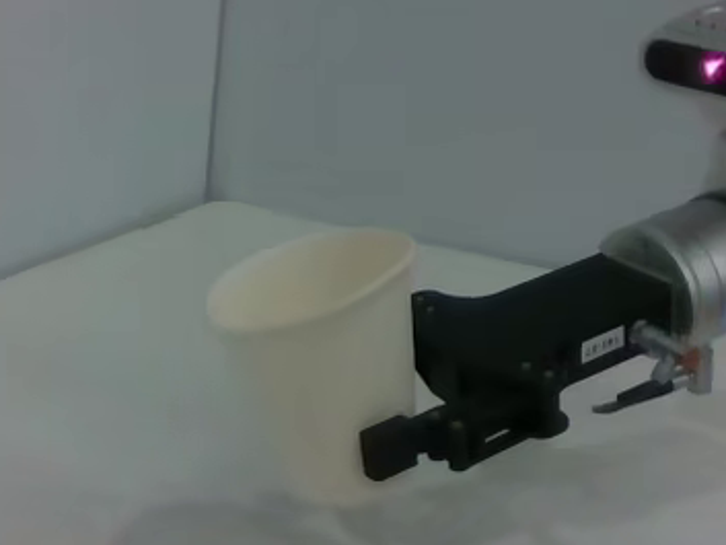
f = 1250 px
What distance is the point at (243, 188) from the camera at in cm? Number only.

99.4

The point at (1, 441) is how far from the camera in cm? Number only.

54.9

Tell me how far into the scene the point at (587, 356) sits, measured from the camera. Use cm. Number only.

46.9

